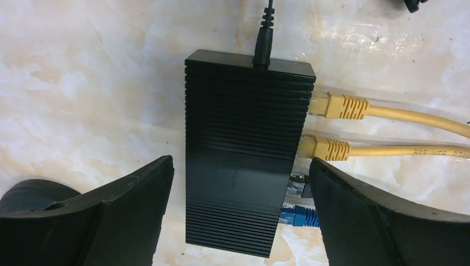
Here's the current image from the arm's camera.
Is the Euclidean distance from the gripper fingertips to the ribbed black switch box at pixel 249,102 greater than 9 cm? Write 1 for yes and 0 for no.
0
is the black plug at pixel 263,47 right of my fingertips? Write 1 for yes and 0 for no.
1
To head to the black plug, should the ribbed black switch box at pixel 249,102 move down or up in the image?
Up.
